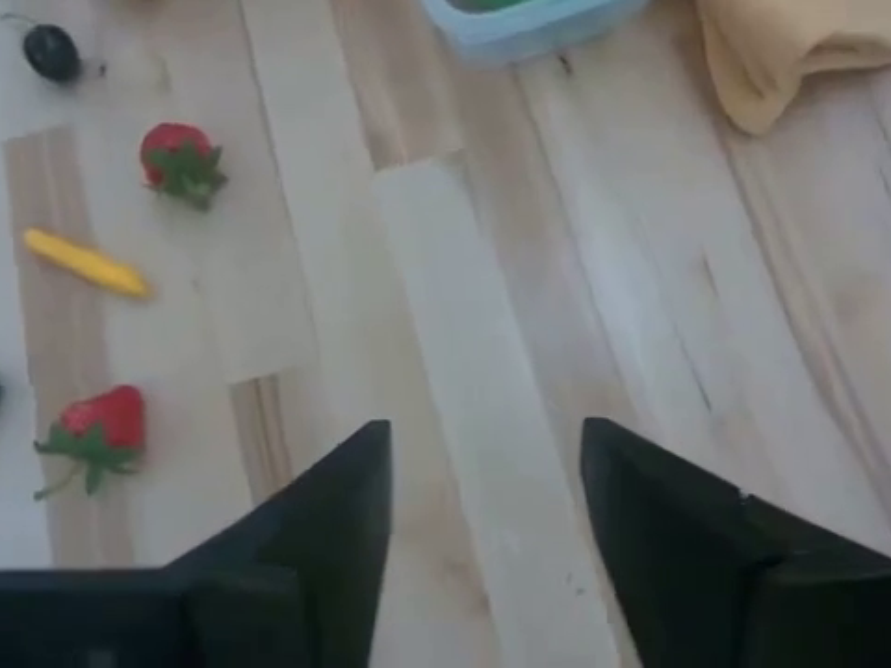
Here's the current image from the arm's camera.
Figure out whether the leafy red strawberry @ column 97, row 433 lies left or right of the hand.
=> Left, judging by the image.
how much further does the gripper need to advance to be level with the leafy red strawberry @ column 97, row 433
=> I'd say 11.5 cm.
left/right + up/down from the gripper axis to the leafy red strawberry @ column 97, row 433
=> You'd move 14.4 cm to the left and 6.4 cm down.
